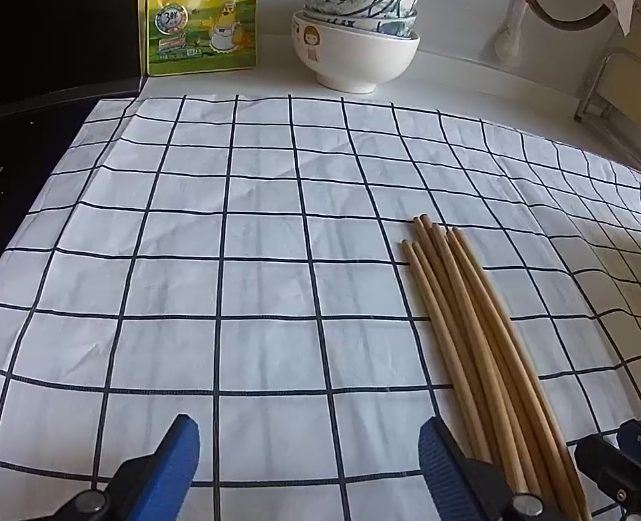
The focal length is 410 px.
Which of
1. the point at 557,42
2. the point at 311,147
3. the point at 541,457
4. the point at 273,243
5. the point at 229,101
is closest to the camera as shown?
the point at 541,457

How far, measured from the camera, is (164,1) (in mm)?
368

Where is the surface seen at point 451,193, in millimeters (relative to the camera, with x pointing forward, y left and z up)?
(299, -99, 53)

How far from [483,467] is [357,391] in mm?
89

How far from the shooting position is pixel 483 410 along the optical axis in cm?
16.3

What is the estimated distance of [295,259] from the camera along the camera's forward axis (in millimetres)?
221

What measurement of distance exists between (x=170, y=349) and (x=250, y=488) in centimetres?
7.1

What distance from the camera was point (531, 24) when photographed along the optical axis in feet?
1.568

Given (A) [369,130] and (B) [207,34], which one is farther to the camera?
(B) [207,34]

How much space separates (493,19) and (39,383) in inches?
25.06

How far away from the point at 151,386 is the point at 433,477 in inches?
4.63

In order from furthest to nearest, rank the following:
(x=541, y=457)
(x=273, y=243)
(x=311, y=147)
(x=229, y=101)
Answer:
1. (x=229, y=101)
2. (x=311, y=147)
3. (x=273, y=243)
4. (x=541, y=457)

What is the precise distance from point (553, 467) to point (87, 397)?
20.3 cm

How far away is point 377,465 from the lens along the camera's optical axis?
5.72 inches

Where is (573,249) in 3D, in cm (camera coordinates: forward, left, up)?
(27.6, -19.7, 1.5)

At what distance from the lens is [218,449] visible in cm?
14.0

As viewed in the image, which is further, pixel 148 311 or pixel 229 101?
pixel 229 101

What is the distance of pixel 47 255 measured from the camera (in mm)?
186

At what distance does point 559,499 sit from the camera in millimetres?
130

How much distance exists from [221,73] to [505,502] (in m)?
0.472

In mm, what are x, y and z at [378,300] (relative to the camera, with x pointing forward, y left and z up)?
(209, -30, -20)

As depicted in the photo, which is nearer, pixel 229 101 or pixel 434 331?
pixel 434 331

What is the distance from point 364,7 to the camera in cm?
33.1
